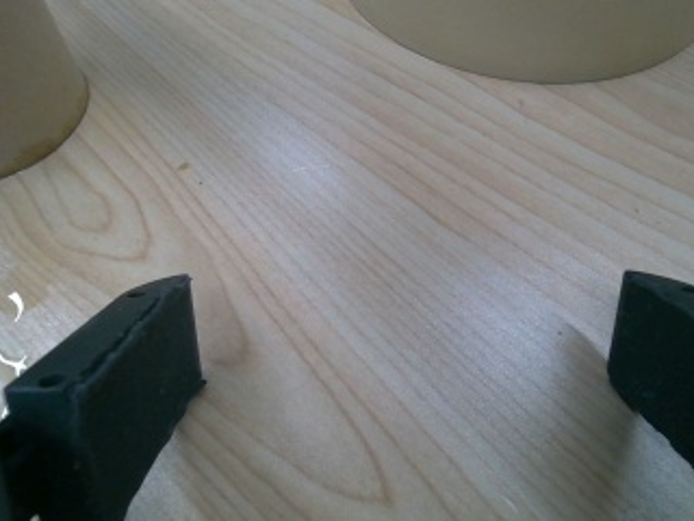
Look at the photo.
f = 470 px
[request] What's the camera depth reading for the spot at [272, 37]? Measure in cm. Use a full sentence.
[reply] The camera's distance to the spot at [272, 37] comes out to 14.8 centimeters.
[request] distance from camera to the spot at [662, 70]? Measure in cm. Use a full sentence.
[reply] The spot at [662, 70] has a depth from the camera of 13.8 centimeters.
[request] Find the real distance, not the image one, between the spot at [289, 33] and the spot at [300, 92]. Measure in cm. Use a full sentence.
[reply] The Euclidean distance from the spot at [289, 33] to the spot at [300, 92] measures 2.7 centimeters.
[request] What's the distance to the spot at [289, 33] from the camera position? Measure in cm. Use a full sentence.
[reply] The distance between the lens and the spot at [289, 33] is 14.9 centimeters.
[request] How far does the spot at [300, 92] lie from the point of view of this shot? Measure in cm. Use a full sentence.
[reply] Measured from the camera, the spot at [300, 92] is 13.7 centimeters away.
